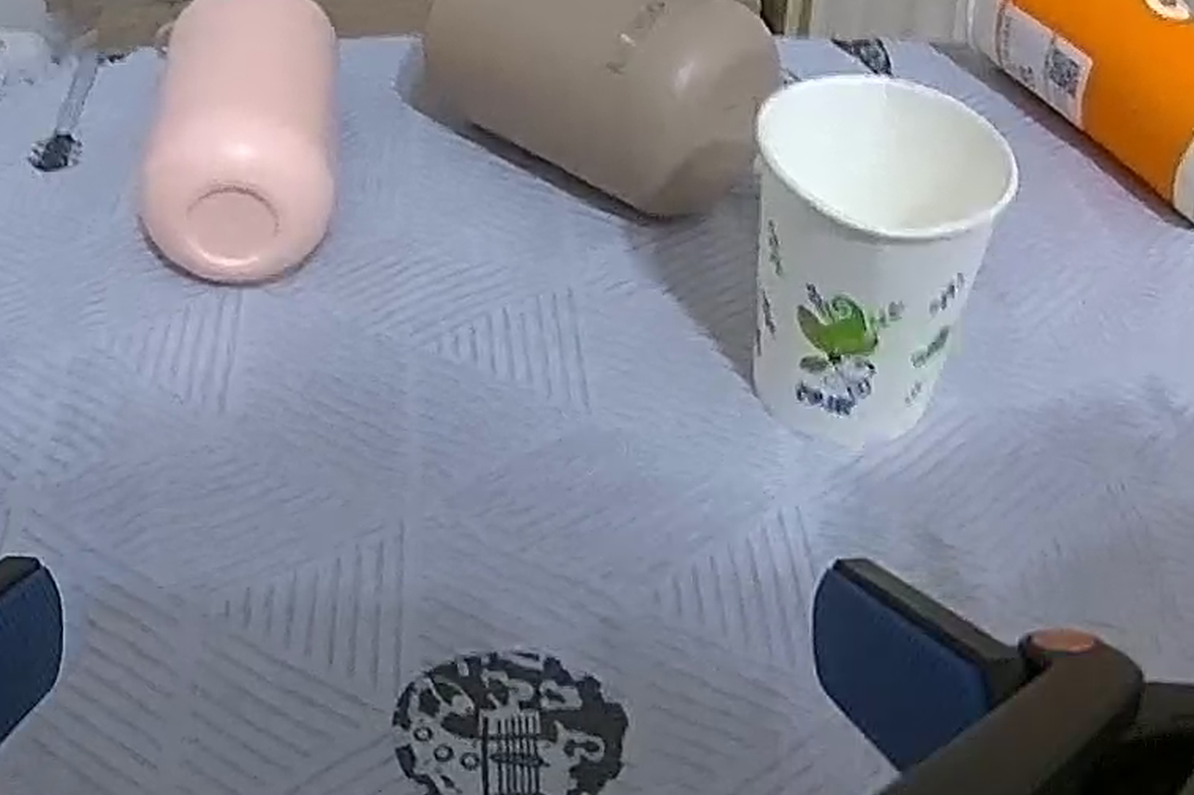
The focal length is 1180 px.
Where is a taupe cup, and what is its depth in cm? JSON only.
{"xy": [593, 87], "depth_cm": 36.1}
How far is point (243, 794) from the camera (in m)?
0.229
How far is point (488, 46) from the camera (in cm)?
38.5
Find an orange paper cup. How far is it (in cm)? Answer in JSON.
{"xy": [1130, 63], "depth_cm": 38.9}
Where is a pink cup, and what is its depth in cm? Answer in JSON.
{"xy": [242, 126], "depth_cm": 33.9}
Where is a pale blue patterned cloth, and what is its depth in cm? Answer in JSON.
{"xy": [349, 458], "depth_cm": 30.9}
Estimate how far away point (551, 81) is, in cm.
37.2
